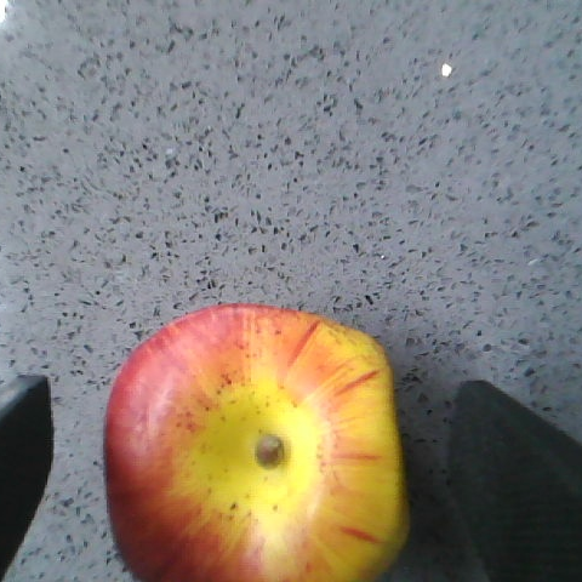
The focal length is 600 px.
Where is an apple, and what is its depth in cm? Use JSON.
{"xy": [254, 466], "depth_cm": 11.8}
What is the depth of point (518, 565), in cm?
8.8
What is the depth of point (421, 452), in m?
0.177
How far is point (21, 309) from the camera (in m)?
0.192
